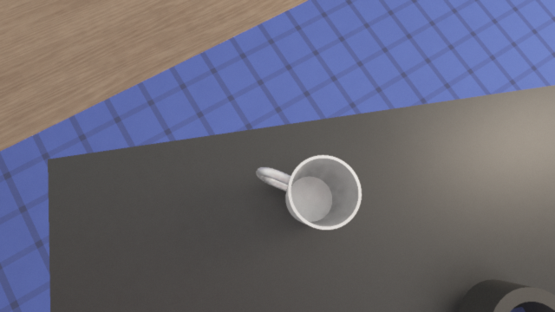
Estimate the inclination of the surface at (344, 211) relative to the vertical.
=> 4 degrees
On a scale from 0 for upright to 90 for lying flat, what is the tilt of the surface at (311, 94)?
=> 90 degrees
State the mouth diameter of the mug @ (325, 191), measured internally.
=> 0.067 meters
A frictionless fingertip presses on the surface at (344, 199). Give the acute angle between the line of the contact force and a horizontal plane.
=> 5 degrees
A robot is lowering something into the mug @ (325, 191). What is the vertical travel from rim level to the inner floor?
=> 0.077 meters
